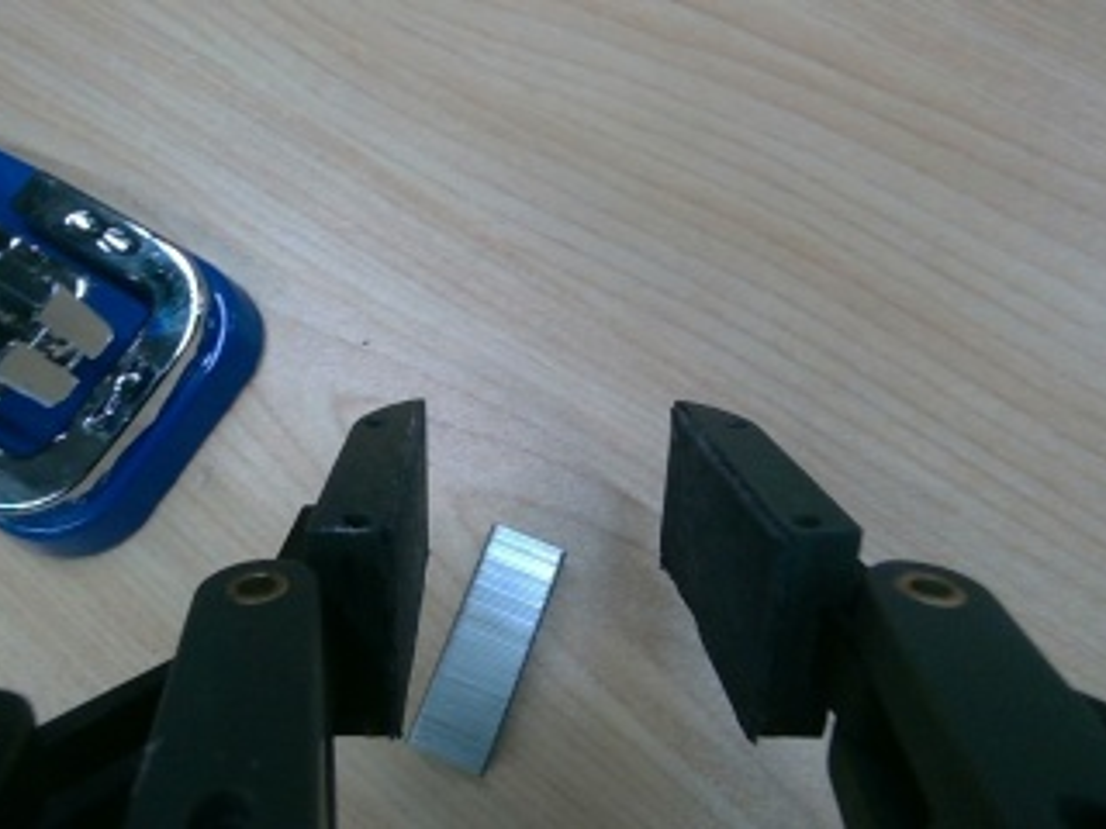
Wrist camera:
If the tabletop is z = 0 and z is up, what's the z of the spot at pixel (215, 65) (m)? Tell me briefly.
Its height is 0.000m.

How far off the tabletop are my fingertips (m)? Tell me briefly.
The tips are 0.019m up.

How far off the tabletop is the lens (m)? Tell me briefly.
The camera is at 0.127m.

